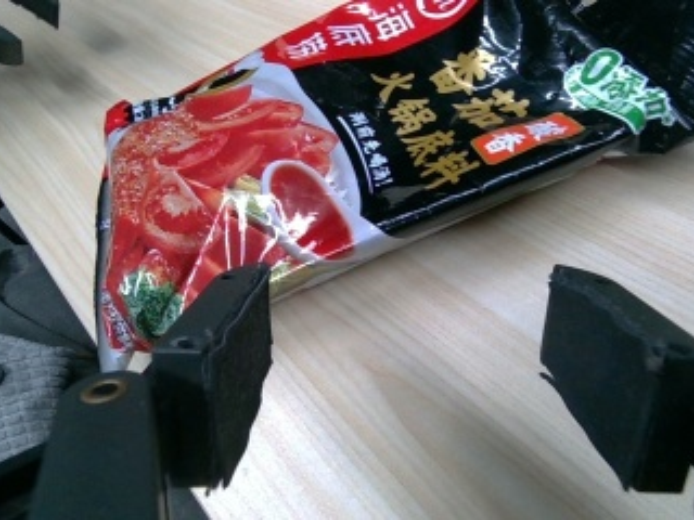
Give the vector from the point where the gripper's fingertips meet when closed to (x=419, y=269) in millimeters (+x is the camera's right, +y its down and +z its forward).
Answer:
(14, -3, 57)

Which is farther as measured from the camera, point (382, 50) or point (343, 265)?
point (382, 50)

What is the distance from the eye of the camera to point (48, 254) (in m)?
0.242

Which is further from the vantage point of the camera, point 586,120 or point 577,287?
point 586,120

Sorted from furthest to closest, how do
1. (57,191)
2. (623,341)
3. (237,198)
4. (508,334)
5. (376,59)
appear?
(57,191) > (376,59) > (237,198) > (508,334) > (623,341)

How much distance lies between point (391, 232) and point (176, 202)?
0.255 feet

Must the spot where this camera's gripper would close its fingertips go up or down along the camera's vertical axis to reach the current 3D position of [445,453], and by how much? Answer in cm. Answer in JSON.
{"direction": "down", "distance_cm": 5.0}

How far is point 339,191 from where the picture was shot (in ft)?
0.554

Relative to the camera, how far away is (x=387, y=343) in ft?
0.522

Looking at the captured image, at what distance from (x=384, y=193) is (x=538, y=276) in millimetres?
59

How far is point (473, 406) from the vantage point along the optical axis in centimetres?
14.0

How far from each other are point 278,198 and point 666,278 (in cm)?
12.8

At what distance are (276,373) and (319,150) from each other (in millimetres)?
83

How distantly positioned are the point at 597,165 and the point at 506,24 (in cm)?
7.6

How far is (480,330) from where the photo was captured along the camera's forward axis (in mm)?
151

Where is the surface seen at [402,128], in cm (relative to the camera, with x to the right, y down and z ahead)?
(2.2, -5.1, 18.4)

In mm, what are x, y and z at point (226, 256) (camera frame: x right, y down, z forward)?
(-41, -1, 162)

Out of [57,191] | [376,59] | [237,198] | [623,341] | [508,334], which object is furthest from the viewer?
[57,191]

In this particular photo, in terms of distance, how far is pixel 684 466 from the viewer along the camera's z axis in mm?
68

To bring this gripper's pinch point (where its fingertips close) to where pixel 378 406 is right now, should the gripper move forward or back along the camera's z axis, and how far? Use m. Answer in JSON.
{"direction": "forward", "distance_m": 0.037}

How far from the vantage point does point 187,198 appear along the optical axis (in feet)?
0.562

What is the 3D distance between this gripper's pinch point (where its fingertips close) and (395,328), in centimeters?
5.2

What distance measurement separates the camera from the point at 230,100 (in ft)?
0.648

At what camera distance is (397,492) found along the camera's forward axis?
13.5 centimetres

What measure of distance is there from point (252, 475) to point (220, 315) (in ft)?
0.313

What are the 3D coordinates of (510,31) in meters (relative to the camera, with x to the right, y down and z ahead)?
(0.069, -0.097, 0.196)

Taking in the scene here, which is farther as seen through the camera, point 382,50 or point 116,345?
point 382,50
